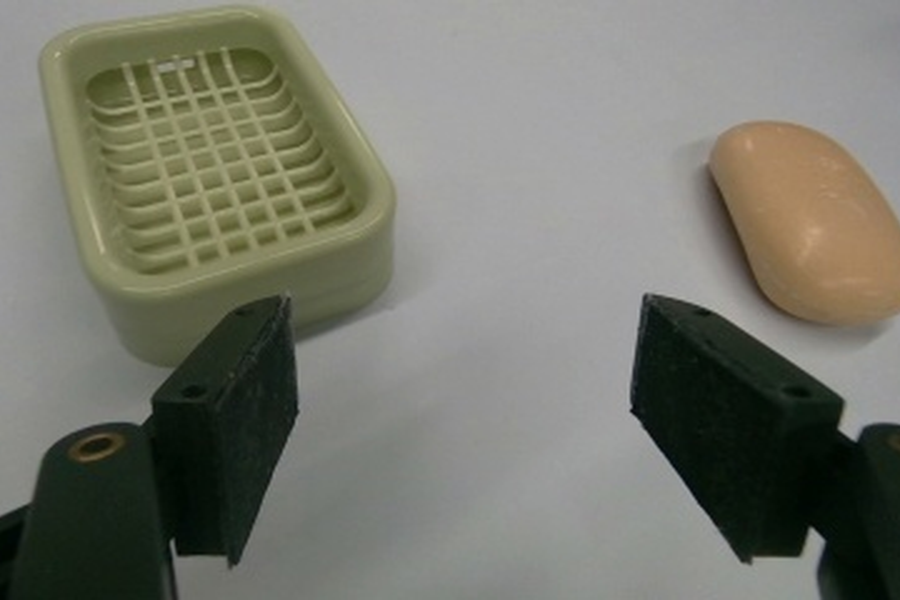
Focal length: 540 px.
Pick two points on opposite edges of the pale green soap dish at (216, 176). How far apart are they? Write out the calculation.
Actual span ≈ 8.3 cm
Edge pixels: (71, 211), (360, 131)
Span in pixels = √((360 - 71)² + (211 - 131)²) = 300 px
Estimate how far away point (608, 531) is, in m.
0.139
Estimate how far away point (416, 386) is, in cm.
15.6
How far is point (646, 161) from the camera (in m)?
0.224
